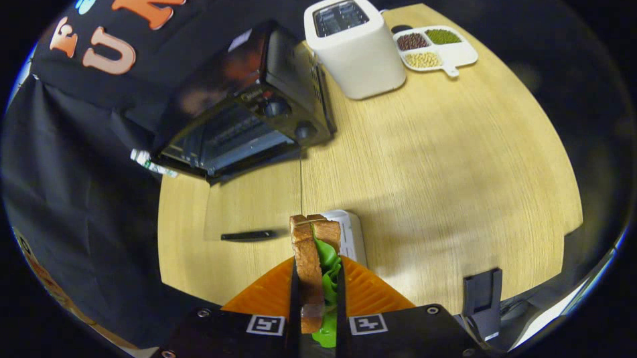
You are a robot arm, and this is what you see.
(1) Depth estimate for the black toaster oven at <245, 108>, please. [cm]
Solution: Around 26.0 cm.
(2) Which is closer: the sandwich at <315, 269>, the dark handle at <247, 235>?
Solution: The sandwich, I think.
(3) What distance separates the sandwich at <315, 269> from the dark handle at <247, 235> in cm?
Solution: My estimate is 26.5 cm.
